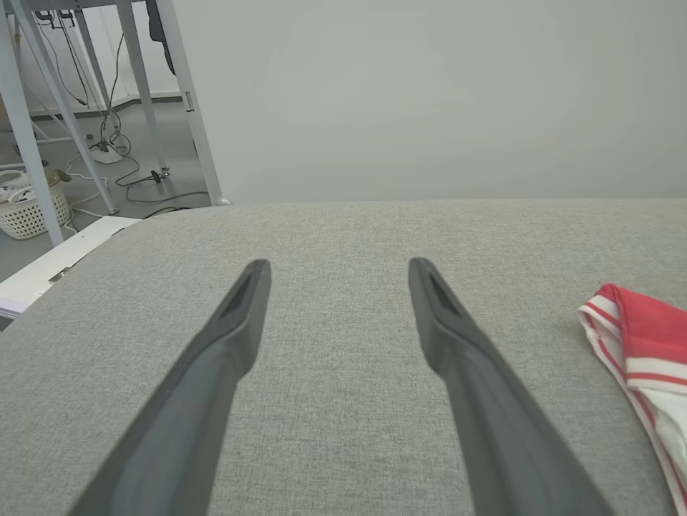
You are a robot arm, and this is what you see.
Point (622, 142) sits 22.4 inches from the camera.
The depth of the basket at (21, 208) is 42.8 inches.
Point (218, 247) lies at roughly 14.1 inches from the camera.
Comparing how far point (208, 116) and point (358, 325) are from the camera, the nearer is point (358, 325).
